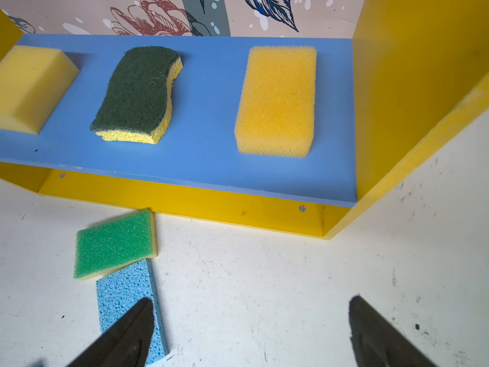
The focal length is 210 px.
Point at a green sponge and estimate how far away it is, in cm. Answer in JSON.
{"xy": [113, 244], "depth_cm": 31.4}
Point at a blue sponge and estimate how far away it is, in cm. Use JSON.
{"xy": [125, 286], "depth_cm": 29.6}
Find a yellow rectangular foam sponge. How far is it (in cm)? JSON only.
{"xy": [14, 101], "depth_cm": 22.7}
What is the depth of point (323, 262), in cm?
29.8
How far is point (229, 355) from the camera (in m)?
0.27
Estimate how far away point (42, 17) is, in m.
0.48
